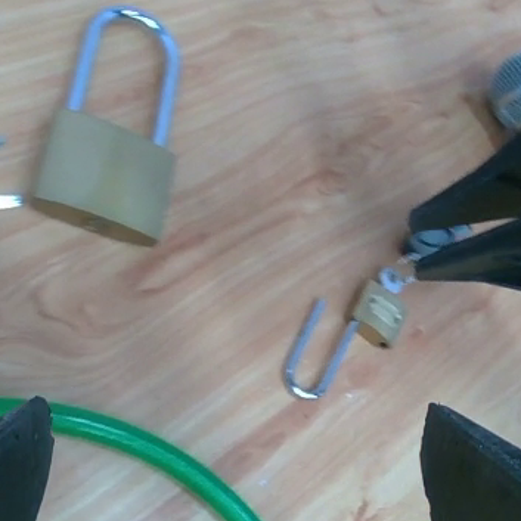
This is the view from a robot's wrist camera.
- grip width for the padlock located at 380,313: 3.0 cm.
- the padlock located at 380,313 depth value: 34.1 cm.
